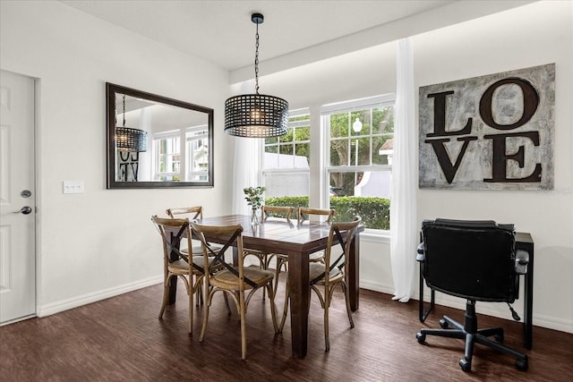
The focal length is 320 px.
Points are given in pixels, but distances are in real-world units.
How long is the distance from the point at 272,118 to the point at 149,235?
2.18 meters

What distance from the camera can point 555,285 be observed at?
2676mm

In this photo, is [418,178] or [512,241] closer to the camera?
[512,241]

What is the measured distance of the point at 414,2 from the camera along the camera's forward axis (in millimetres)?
2984

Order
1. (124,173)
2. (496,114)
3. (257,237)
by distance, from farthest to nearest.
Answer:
(124,173) > (496,114) > (257,237)

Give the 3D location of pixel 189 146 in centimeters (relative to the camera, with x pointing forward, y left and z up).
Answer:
(430, 130, 60)

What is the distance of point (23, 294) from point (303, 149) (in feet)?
10.9

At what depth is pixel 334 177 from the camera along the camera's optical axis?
4102mm

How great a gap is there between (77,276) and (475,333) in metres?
3.51

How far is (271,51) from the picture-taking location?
407cm

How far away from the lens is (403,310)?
305 cm

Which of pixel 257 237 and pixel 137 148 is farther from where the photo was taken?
pixel 137 148

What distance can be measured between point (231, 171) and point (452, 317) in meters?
3.38

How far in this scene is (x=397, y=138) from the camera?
11.0 feet

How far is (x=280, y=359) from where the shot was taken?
2197 mm

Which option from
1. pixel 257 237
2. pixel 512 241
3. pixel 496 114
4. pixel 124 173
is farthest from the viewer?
pixel 124 173

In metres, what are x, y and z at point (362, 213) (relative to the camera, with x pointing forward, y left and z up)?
(3.92, -0.92, -0.27)

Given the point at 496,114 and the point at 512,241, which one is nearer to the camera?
the point at 512,241

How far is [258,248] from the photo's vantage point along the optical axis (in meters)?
2.44

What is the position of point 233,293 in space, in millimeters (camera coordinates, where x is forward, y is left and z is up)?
(2424, 402, -776)

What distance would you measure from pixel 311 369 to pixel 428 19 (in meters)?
3.25

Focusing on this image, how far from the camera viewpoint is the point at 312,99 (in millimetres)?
4148

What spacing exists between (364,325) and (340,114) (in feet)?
8.07
